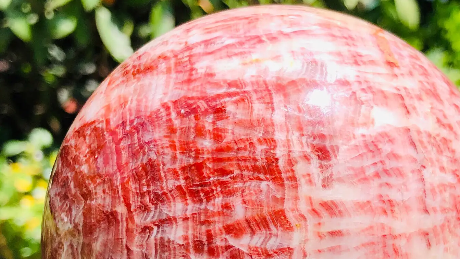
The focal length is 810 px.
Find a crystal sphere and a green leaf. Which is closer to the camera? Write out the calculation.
Crystal sphere: at (276, 243), depth ≈ 28.1 cm
Green leaf: at (112, 35), depth ≈ 49.5 cm
Comparison: 28.1 < 49.5
Closer: crystal sphere
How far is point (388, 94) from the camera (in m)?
0.297
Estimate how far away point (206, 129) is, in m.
0.287
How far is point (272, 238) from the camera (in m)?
0.281
